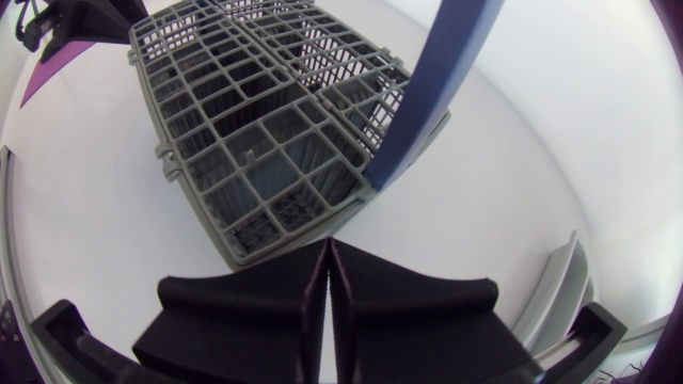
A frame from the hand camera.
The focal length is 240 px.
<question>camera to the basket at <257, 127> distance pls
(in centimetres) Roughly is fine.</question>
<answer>Roughly 10 centimetres</answer>
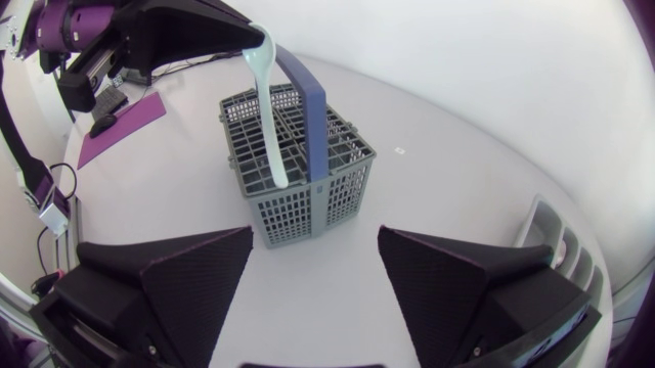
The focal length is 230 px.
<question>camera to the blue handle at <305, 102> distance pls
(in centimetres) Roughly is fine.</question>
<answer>Roughly 17 centimetres</answer>
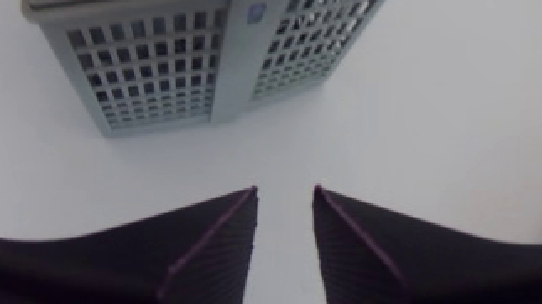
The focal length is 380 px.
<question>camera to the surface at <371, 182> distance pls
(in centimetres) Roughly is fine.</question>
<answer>Roughly 23 centimetres</answer>
